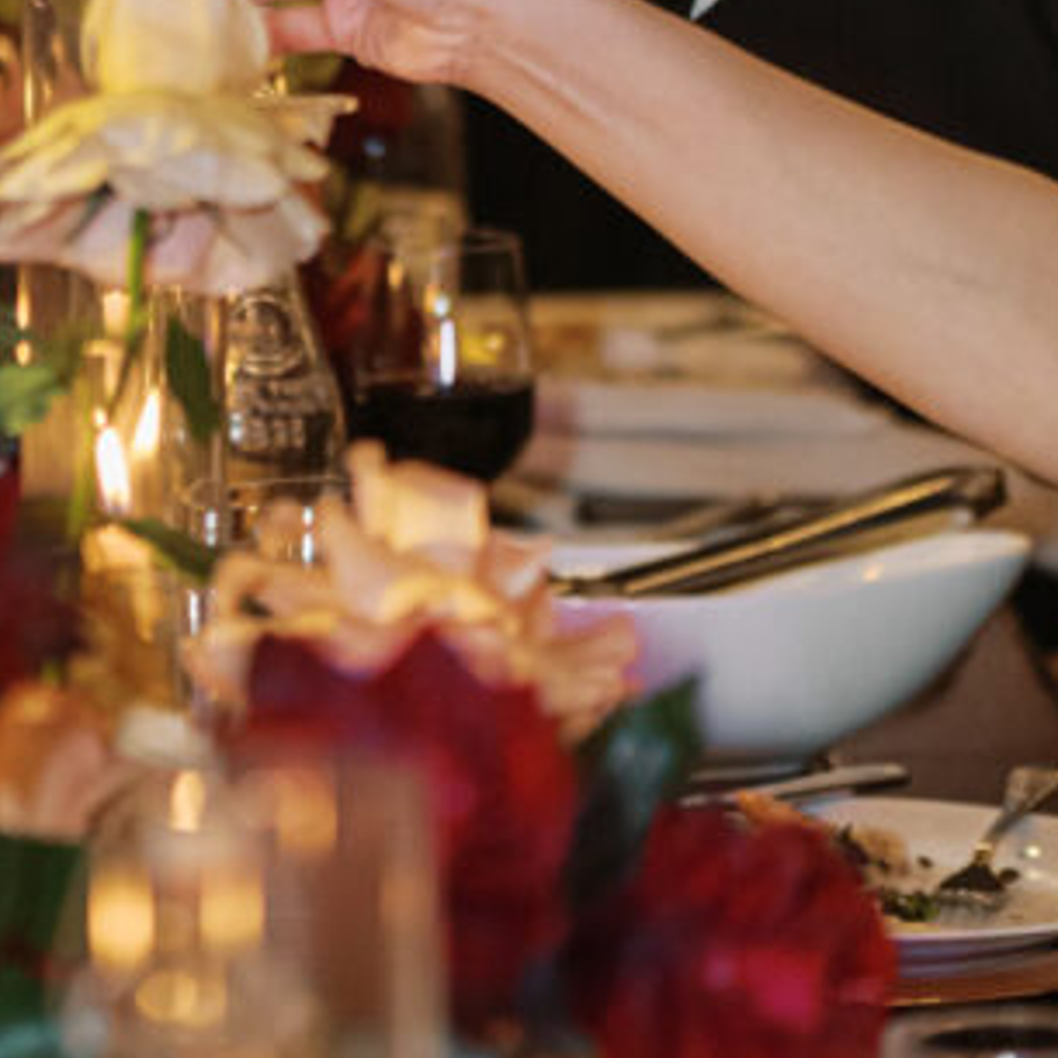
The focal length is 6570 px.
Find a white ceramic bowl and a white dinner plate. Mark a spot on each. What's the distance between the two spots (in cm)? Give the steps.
White ceramic bowl: at (820, 636), depth ≈ 234.6 cm
White dinner plate: at (1038, 868), depth ≈ 221.8 cm
Offset across the image ≈ 9.0 cm
Depth offset = 234.6 − 221.8 = 12.8 cm
Distance = √(offset across the image² + depth offset²) = √(9.0² + 12.8²) = 15.6 cm
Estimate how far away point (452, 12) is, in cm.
218.7
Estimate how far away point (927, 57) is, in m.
2.763
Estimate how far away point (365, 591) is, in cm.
164.1
